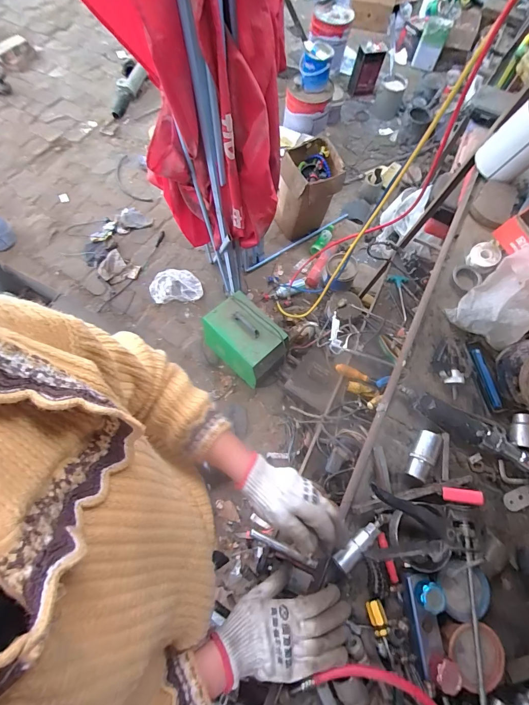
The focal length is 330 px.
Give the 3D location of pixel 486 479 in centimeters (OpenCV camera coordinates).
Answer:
(37.7, 21.5, 56.1)

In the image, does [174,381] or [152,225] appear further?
[152,225]

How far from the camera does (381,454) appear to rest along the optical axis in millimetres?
534

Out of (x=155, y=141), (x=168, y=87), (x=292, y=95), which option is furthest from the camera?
(x=292, y=95)

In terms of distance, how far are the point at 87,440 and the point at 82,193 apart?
1929 millimetres

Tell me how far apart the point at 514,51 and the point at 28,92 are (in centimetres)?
242.7

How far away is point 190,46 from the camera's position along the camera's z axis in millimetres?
716

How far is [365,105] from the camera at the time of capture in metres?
2.24

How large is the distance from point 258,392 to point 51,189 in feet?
5.09

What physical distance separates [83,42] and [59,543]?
2.89m

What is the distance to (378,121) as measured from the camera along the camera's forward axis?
224.4 centimetres

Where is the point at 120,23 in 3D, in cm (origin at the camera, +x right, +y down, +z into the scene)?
(-30.6, -69.7, 70.6)

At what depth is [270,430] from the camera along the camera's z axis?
4.943ft

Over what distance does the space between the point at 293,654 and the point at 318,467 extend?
53.5 cm

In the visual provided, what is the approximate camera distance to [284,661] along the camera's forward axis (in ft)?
1.40

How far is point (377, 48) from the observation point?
2062 mm

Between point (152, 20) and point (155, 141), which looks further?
point (155, 141)

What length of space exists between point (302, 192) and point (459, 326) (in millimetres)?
1115

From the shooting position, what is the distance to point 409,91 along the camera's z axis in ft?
7.30

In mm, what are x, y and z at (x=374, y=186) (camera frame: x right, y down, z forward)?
(634, -956, 1921)

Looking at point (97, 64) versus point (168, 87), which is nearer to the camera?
point (168, 87)

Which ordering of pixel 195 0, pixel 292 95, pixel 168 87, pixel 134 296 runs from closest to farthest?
pixel 195 0 → pixel 168 87 → pixel 134 296 → pixel 292 95

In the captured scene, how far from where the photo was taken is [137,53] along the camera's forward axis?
78.7cm
